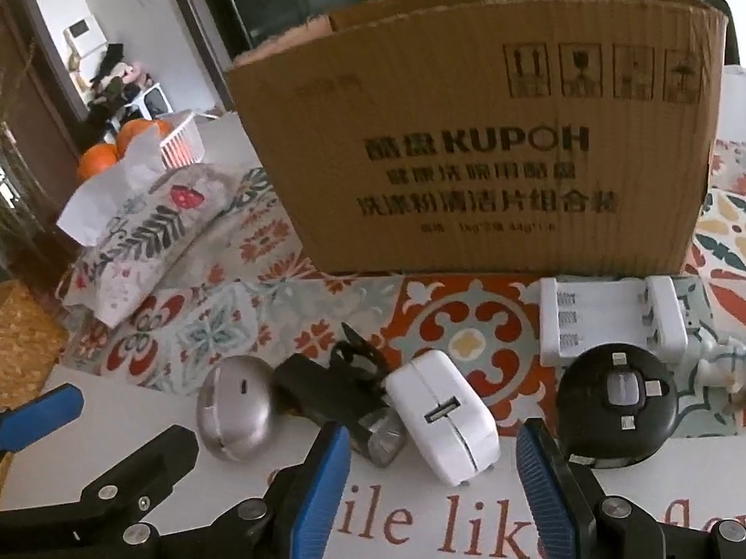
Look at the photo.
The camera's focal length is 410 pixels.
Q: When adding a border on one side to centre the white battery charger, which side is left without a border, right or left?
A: left
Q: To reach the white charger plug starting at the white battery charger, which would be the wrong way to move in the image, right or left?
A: right
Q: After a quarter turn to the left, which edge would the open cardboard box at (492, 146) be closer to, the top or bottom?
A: top
